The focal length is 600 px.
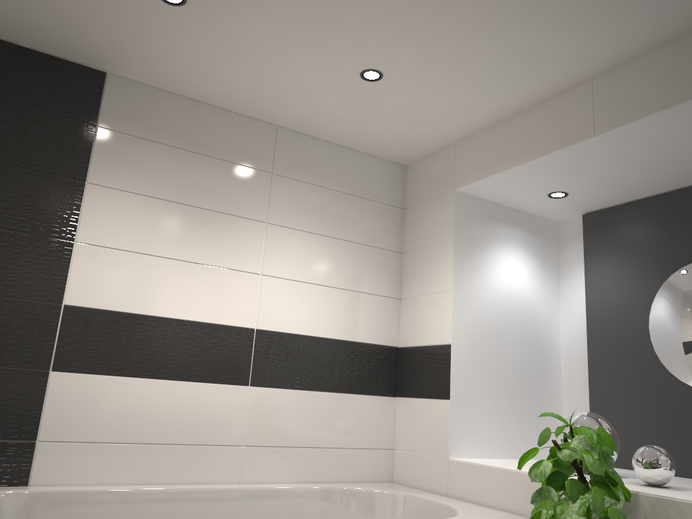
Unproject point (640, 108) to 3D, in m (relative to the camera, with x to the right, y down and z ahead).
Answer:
(1.18, -0.52, 2.39)

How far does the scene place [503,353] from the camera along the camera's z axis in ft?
10.7

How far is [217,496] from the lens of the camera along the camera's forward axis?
2676 mm

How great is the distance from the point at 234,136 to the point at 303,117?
38 cm

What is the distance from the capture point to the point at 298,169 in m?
3.33

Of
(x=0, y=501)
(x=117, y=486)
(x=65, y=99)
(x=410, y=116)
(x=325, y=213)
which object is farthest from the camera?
(x=325, y=213)

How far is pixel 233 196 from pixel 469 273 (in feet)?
4.34

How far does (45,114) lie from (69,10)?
0.51 m

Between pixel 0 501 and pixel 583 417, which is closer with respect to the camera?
pixel 0 501

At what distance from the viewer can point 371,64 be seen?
8.70 feet

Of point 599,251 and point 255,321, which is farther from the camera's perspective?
point 599,251

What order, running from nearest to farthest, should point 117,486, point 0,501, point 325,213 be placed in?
point 0,501, point 117,486, point 325,213

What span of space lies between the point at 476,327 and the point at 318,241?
0.97 m

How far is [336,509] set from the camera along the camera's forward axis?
2.93 meters

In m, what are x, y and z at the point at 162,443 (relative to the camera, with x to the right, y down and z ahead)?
(-0.82, 0.91, 2.68)

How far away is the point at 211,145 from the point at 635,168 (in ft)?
6.85

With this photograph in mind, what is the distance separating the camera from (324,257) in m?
3.31

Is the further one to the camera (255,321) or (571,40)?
(255,321)

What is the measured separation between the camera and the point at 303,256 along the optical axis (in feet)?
10.6

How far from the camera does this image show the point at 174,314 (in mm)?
2819

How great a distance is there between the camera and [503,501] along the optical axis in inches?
102

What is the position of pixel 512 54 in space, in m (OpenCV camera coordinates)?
(0.70, -0.77, 2.50)

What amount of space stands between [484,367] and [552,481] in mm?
1049
